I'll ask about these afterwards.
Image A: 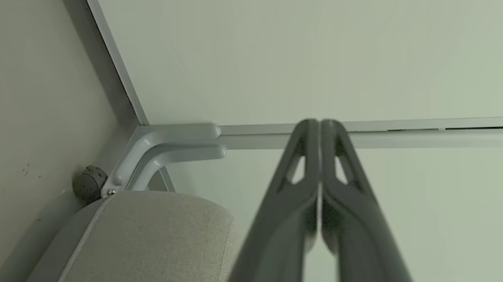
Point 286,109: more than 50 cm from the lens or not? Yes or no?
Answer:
yes
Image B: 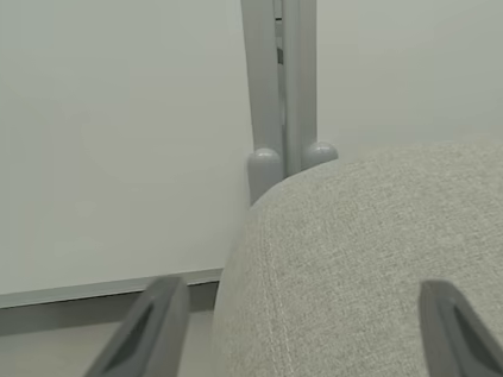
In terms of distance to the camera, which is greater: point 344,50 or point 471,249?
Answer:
Point 344,50 is the more distant one.
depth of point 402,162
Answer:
Its depth is about 36.4 cm.
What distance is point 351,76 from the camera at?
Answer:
Somewhere near 65.6 cm.
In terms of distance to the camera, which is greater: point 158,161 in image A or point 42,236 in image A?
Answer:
That's point 158,161 in image A.
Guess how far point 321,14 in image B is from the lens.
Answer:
62.5 cm, roughly.
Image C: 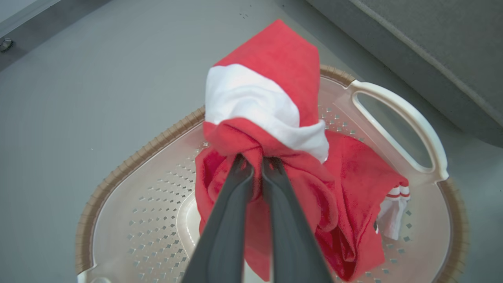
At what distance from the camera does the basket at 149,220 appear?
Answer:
20.7 cm, roughly.
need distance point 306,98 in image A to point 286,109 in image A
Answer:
Somewhere around 5.3 cm.
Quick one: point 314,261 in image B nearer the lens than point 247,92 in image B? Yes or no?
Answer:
yes
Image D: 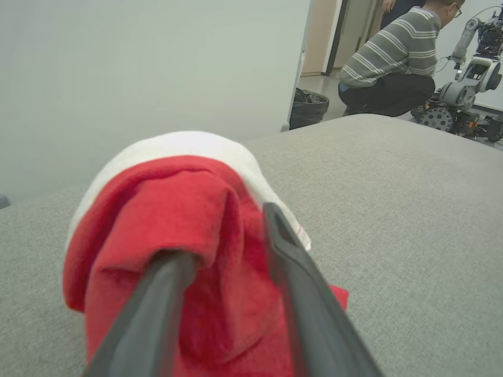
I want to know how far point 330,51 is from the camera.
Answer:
I'd say 390.3 cm.
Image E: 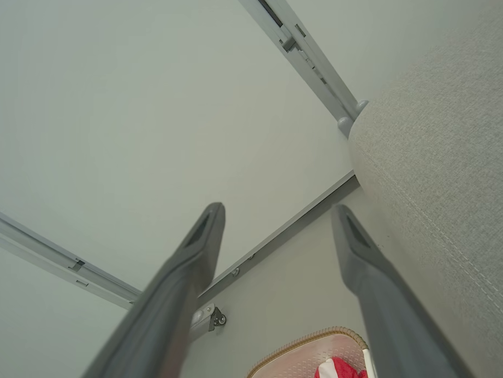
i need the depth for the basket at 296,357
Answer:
I'd say 51.2 cm.
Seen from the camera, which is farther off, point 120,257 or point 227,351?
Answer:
Point 120,257 is farther.
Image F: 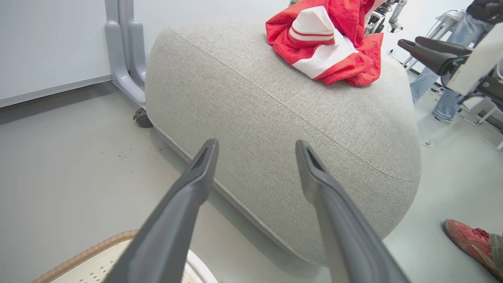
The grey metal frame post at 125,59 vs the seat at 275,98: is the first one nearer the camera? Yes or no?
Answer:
no
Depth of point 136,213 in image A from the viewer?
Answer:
Point 136,213 in image A sits about 69.6 cm away.
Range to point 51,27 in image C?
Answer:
Approximately 39.4 cm.
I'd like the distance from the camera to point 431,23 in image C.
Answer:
About 21.4 cm.
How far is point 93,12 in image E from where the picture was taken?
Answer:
Roughly 62.8 cm.
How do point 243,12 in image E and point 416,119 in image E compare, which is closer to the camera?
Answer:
Point 416,119 in image E is nearer.
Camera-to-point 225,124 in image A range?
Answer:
I'd say 91.9 cm.
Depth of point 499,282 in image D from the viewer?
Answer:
Estimated at 27.5 cm.
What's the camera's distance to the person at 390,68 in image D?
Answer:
It's 153.5 cm away.
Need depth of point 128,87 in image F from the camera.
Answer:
It's roughly 58.6 cm from the lens.
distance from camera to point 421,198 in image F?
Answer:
Roughly 80.0 cm.
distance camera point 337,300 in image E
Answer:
Depth: 66.9 cm.
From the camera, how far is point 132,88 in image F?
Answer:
58.7 cm or so.
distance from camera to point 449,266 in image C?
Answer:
It's 15.2 cm away.
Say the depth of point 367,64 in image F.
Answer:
The depth is 31.1 cm.
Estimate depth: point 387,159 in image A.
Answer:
It's roughly 91.3 cm from the lens.
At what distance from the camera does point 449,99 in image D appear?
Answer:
173.5 cm from the camera.
